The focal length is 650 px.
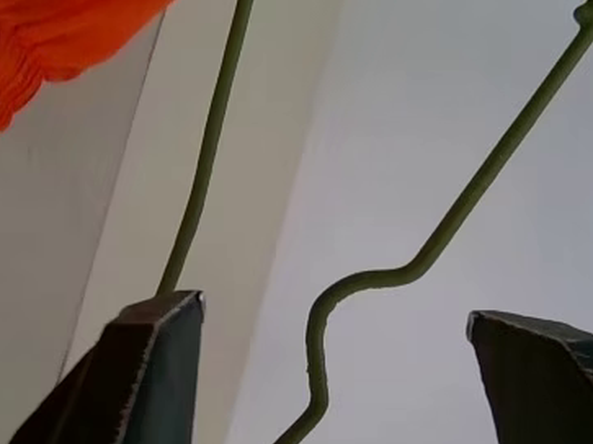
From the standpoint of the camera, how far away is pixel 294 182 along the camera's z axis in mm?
638

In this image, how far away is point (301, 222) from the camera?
628 mm

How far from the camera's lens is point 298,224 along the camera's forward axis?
62.8 centimetres

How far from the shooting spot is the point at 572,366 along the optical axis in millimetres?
72

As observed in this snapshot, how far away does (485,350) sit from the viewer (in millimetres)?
99

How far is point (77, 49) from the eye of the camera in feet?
0.786

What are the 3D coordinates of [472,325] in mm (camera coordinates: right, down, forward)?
(30, 18, 108)

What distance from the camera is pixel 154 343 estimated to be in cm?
7.3

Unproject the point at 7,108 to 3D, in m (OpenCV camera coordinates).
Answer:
(-0.098, -0.038, 0.223)

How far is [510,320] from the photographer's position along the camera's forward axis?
3.66 inches

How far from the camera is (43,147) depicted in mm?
272

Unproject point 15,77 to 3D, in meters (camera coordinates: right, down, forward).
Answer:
(-0.095, -0.049, 0.223)
